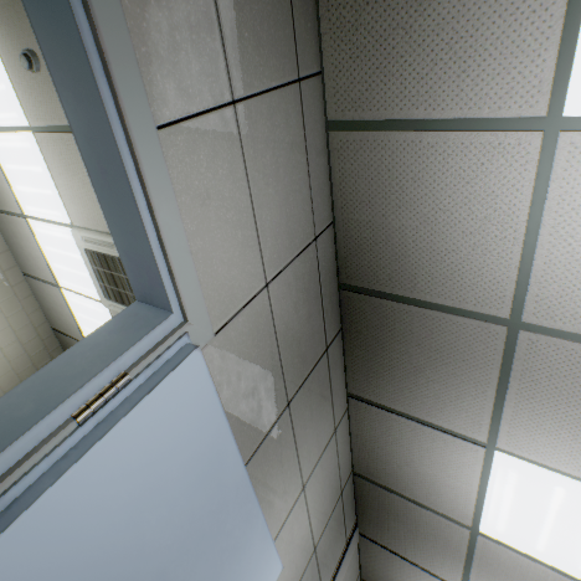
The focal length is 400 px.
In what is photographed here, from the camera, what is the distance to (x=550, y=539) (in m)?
2.85

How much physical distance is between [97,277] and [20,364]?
9.33ft

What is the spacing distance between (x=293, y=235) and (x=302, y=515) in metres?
2.01

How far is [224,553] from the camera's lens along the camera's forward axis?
5.52 ft

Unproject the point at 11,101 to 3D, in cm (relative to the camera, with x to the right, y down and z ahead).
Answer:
(-253, -172, 337)

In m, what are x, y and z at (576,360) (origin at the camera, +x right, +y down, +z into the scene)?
(1.40, 0.33, 2.04)

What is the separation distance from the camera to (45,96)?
308cm

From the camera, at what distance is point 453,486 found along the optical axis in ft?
10.1

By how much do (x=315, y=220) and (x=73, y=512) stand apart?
1605mm

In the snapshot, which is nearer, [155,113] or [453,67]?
[155,113]

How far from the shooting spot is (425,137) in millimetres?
1797

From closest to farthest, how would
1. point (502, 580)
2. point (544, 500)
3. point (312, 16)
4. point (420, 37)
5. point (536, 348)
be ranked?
point (420, 37) < point (312, 16) < point (536, 348) < point (544, 500) < point (502, 580)

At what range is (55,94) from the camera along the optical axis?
118 inches

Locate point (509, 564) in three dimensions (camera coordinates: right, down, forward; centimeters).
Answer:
(163, 202, 323)

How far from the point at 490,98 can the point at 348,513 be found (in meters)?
3.65

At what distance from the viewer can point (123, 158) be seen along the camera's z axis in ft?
3.52

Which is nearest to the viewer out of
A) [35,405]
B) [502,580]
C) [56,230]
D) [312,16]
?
[35,405]

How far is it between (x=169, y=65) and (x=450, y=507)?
350 centimetres

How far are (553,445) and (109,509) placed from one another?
7.76ft

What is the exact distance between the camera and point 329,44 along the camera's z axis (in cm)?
177

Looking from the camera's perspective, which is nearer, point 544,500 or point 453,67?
point 453,67

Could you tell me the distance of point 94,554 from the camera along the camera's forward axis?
116 cm
